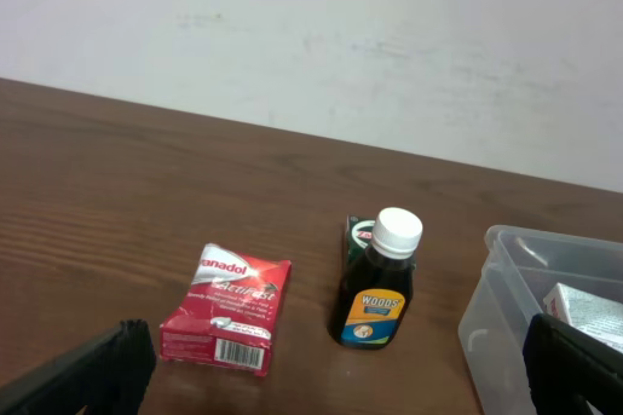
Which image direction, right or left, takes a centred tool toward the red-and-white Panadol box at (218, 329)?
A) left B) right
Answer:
A
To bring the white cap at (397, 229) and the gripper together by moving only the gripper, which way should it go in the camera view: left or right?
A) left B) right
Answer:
B
